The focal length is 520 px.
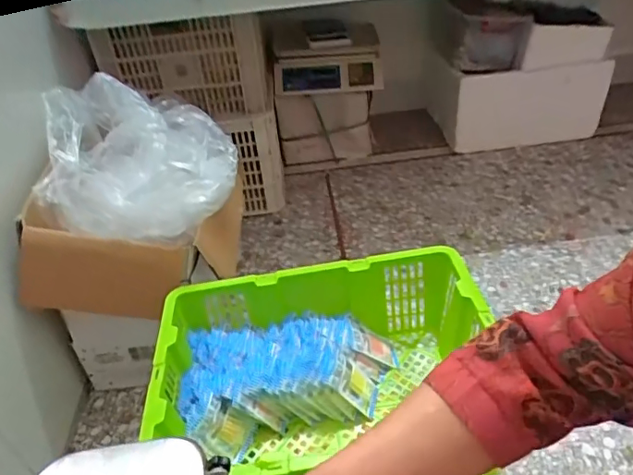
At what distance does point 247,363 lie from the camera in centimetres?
81.1

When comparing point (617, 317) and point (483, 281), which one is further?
point (483, 281)

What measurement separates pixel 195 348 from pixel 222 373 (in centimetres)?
6.7

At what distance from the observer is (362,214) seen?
1635 millimetres

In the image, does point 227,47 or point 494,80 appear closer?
point 227,47

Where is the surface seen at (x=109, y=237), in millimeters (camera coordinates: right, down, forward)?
(-342, 1, 864)

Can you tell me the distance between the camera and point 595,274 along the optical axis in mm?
1304

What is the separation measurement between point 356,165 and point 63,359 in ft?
4.06

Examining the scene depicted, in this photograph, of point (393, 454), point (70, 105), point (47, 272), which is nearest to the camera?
point (393, 454)

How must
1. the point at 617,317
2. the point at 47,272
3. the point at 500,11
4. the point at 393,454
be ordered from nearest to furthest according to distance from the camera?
the point at 617,317 → the point at 393,454 → the point at 47,272 → the point at 500,11

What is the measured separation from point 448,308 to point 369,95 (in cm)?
121.3

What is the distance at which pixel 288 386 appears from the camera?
30.78 inches

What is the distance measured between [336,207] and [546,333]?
1.39 meters

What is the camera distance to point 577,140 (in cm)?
189.2

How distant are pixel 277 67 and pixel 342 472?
151.2 centimetres

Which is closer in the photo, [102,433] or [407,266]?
[407,266]

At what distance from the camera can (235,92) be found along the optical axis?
1398mm

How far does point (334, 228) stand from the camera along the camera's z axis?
1569 millimetres

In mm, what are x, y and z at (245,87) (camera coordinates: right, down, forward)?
(-188, -397, 1381)

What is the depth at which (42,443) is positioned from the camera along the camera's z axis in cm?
90.6

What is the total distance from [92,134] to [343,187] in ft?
2.97

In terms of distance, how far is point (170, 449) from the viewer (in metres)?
0.49

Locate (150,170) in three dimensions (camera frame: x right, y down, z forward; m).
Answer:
(-0.271, -0.109, 0.852)
